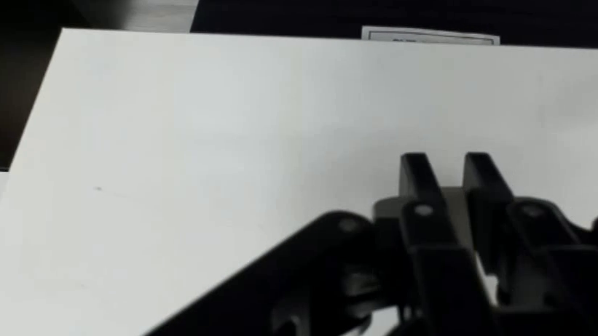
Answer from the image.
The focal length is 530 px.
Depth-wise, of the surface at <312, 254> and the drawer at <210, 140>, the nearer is the surface at <312, 254>.
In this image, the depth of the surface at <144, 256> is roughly 193mm.
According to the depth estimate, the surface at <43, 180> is 209mm from the camera.
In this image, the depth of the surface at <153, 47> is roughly 229mm.
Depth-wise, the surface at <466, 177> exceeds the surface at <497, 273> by 26mm.
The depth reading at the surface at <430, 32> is 335mm.
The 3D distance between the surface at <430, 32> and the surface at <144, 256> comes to 231mm.
